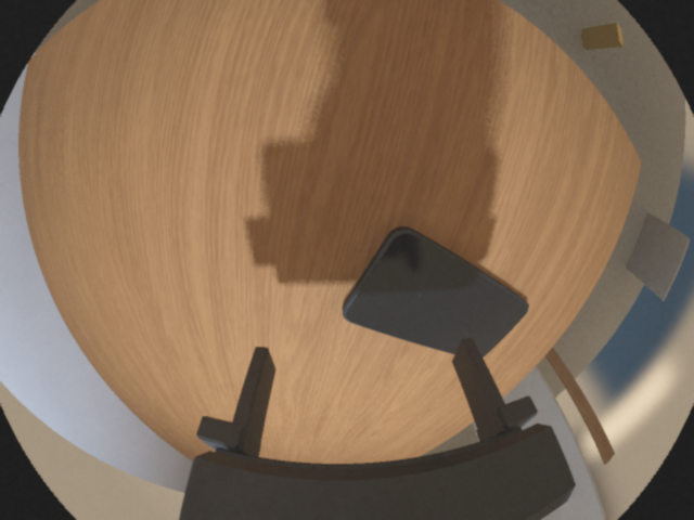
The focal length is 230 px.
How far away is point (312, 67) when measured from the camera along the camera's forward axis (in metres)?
0.09

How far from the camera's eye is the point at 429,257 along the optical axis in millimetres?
128

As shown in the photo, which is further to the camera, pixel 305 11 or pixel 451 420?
pixel 451 420

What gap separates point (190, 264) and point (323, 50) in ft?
0.50

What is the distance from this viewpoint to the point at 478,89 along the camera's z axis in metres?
0.09

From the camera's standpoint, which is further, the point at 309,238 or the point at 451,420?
the point at 451,420

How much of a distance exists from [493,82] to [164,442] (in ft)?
3.79

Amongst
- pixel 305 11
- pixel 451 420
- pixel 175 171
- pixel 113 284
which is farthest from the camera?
pixel 451 420

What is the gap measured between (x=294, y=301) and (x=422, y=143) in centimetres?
12.3

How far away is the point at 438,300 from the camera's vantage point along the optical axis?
0.472 ft

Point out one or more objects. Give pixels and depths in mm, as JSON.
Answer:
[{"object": "phone", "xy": [432, 296], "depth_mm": 142}]

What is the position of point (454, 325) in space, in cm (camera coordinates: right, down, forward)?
(8.0, 4.9, 15.7)

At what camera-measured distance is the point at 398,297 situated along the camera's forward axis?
0.14m

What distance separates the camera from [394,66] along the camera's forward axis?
86 mm

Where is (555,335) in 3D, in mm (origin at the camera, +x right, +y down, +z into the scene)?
(257, 93, 196)

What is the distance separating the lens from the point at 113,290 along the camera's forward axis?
0.15 m

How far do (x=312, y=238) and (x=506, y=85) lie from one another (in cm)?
14.9

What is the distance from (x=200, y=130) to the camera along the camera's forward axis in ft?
0.32
